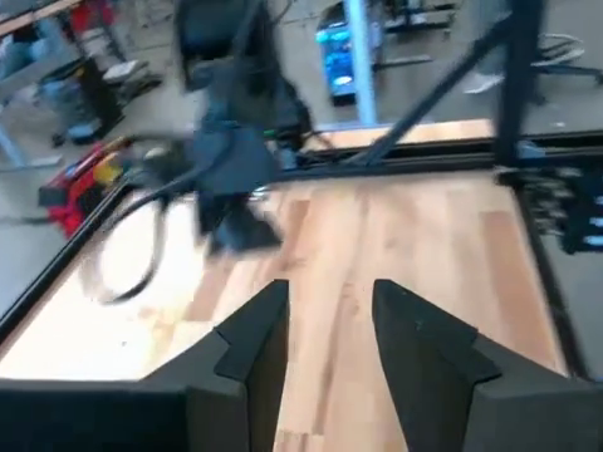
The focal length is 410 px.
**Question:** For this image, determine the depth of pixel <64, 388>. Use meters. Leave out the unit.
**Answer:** 0.034

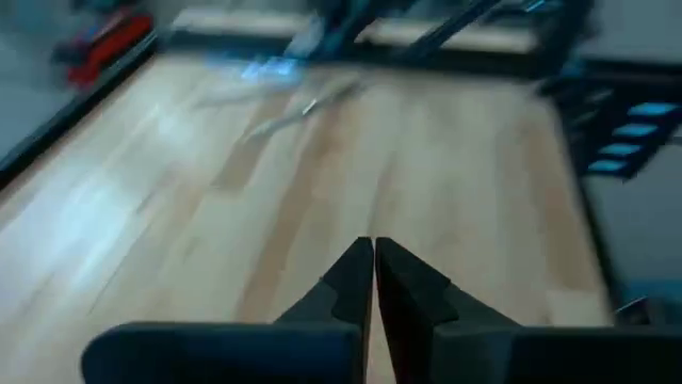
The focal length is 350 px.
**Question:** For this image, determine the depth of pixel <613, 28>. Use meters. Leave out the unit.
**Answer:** 0.571

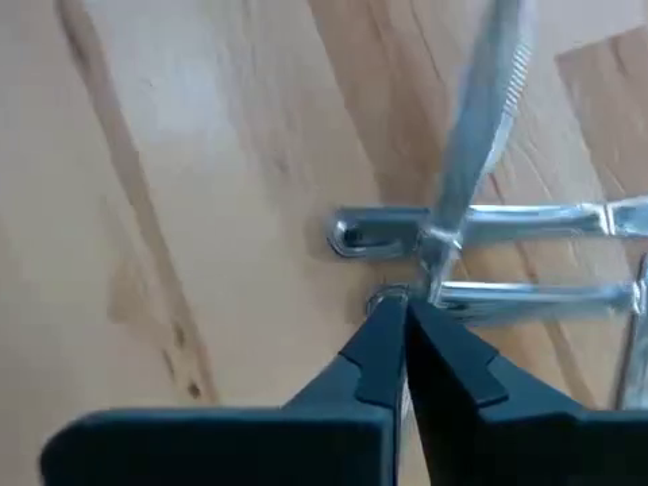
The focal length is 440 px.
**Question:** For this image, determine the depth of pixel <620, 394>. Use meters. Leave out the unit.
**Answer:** 0.169

